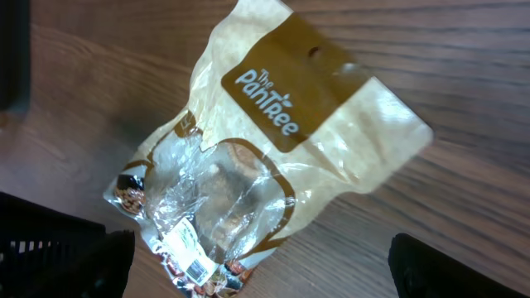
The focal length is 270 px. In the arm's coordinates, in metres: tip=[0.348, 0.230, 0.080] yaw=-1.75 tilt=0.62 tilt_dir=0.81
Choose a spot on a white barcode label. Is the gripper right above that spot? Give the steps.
White barcode label: pixel (199, 267)
Spot straight below the gripper: (331, 193)
Offset right in the picture ≈ -0.095 m
Offset up in the picture ≈ -0.069 m
Picture right, in the arm's axes = (cos(yaw), sin(yaw)) = (cos(-1.75), sin(-1.75)) = (-0.178, -0.984)
Picture up, in the arm's axes = (-sin(yaw), cos(yaw)) = (0.984, -0.178)
Move = offset right × picture right + offset up × picture up = -0.095 × (-0.178, -0.984) + (-0.069) × (0.984, -0.178) = (-0.051, 0.106) m
Goal = tip + move = (0.348, 0.230) + (-0.051, 0.106) = (0.297, 0.336) m
Distance to move = √((-0.051)² + 0.106²) = 0.118 m
Lined up (within 0.02 m)? 0.118 ≥ 0.02, so no
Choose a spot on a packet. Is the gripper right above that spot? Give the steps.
Packet: pixel (291, 133)
Spot straight below the gripper: (331, 193)
Offset right in the picture ≈ -0.021 m
Offset up in the picture ≈ 0.036 m
Picture right, in the arm's axes = (cos(yaw), sin(yaw)) = (cos(-1.75), sin(-1.75)) = (-0.178, -0.984)
Picture up, in the arm's axes = (-sin(yaw), cos(yaw)) = (0.984, -0.178)
Move = offset right × picture right + offset up × picture up = -0.021 × (-0.178, -0.984) + 0.036 × (0.984, -0.178) = (0.039, 0.014) m
Goal = tip + move = (0.348, 0.230) + (0.039, 0.014) = (0.387, 0.244) m
Distance to move = √(0.039² + 0.014²) = 0.041 m
Lined up (within 0.02 m)? 0.041 ≥ 0.02, so no
